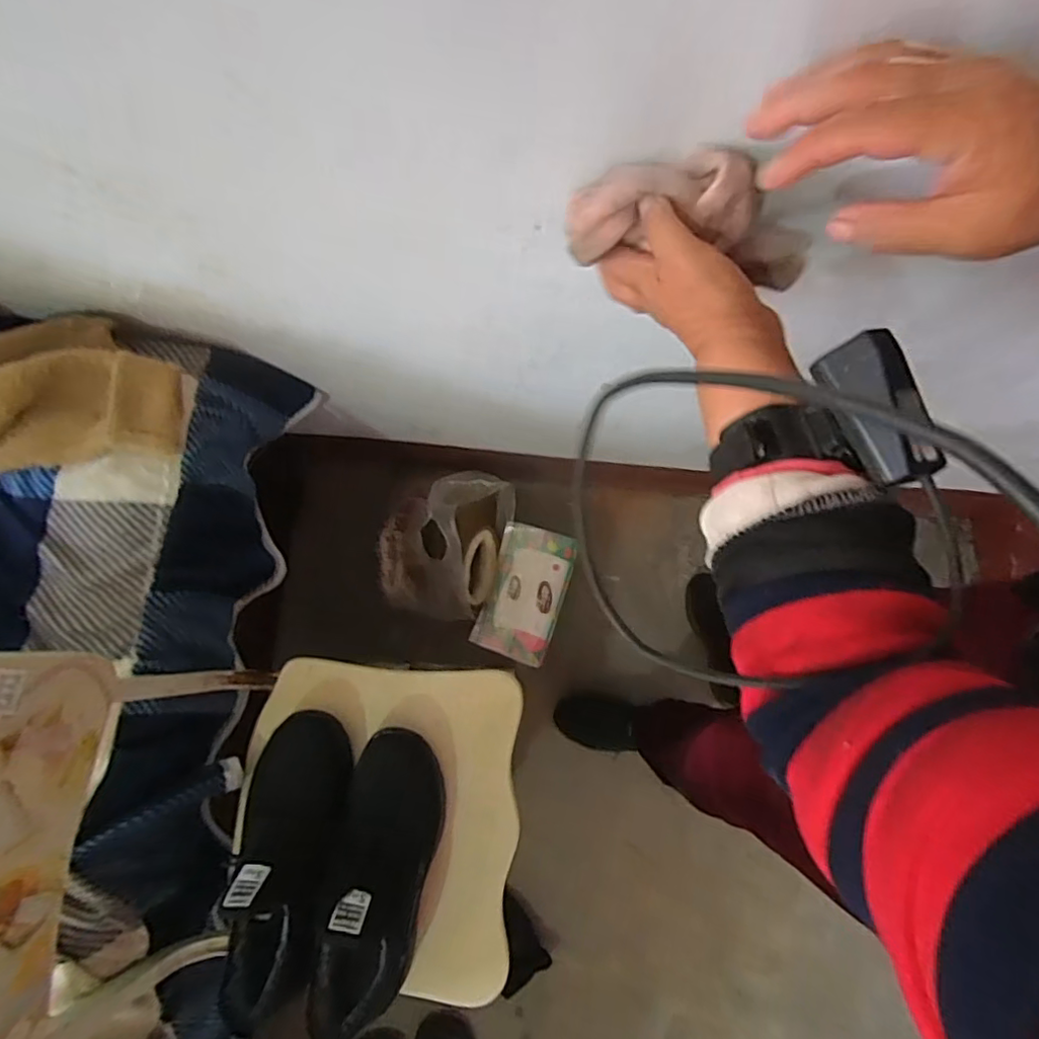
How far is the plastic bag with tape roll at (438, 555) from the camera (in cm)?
93.0
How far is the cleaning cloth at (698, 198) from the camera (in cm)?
34.8
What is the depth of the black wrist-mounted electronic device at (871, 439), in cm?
26.9
